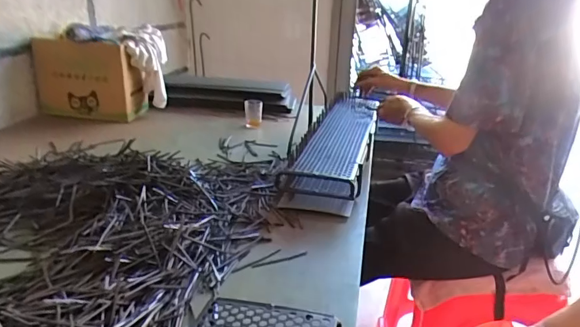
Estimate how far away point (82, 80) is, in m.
1.341
